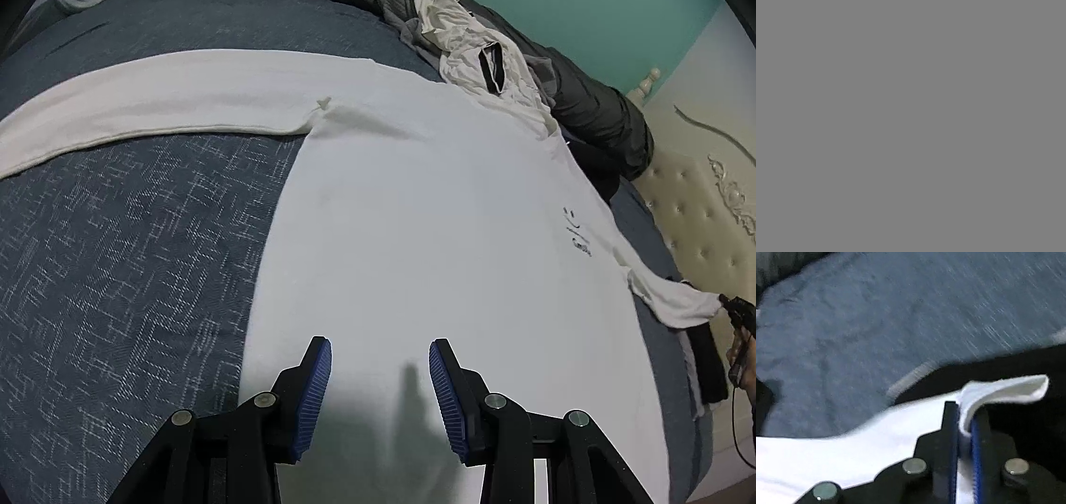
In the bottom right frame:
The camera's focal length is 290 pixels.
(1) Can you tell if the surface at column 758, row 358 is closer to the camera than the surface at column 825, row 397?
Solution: nope
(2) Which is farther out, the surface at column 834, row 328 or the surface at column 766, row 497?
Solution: the surface at column 834, row 328
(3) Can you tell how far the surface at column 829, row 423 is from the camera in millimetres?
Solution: approximately 358 mm
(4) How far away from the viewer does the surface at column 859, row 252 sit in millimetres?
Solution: approximately 635 mm
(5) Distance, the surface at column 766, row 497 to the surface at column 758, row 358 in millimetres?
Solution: approximately 336 mm
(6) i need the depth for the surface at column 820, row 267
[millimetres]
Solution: approximately 697 mm
